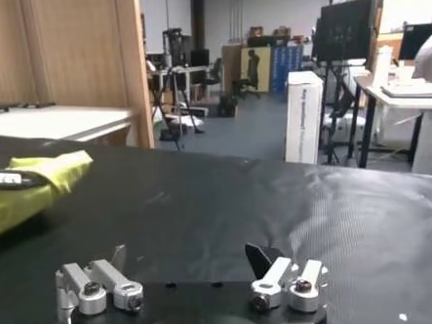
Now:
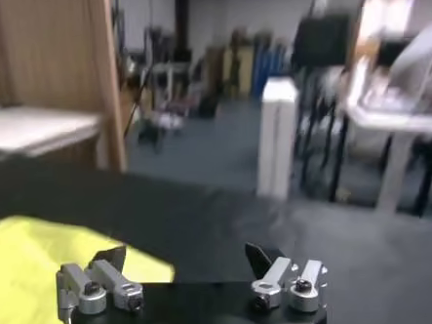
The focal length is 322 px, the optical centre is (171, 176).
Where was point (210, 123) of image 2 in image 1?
[230, 121]
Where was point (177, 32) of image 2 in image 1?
[194, 35]
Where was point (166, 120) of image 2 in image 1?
[187, 118]
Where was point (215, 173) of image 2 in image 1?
hidden
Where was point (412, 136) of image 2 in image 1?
out of view
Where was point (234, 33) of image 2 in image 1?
[250, 32]
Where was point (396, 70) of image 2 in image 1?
[422, 57]
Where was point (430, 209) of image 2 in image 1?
out of view
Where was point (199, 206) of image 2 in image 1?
[238, 173]
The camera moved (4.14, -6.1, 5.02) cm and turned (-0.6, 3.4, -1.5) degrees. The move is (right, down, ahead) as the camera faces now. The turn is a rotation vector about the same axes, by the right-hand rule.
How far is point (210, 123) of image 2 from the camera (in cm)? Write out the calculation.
In image 1: (230, 121)
Lens distortion: small
With the camera's turn undone = (230, 121) rotated by (0.6, -3.4, 1.5) degrees = (212, 119)
Parallax in y = 119 - 123 = -4 px, too small to triangulate
Depth ≈ 499.3 cm
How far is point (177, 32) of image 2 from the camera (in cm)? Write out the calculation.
In image 1: (194, 35)
Lens distortion: small
With the camera's turn undone = (194, 35) rotated by (0.6, -3.4, 1.5) degrees = (179, 32)
Parallax in x = 179 - 177 = 2 px, too small to triangulate
Depth ≈ 706.0 cm
